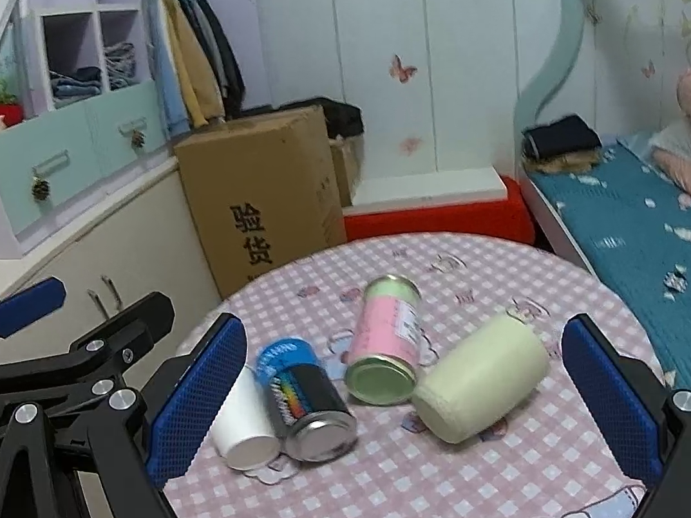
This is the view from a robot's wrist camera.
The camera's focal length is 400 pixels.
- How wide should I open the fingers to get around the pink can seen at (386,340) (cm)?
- approximately 6.3 cm
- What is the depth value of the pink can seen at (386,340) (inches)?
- approximately 13.7 in
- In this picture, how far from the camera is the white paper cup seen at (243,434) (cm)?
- approximately 26.7 cm
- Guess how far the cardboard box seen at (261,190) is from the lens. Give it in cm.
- approximately 115.3 cm
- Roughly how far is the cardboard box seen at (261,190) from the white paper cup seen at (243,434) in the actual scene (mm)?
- approximately 964 mm
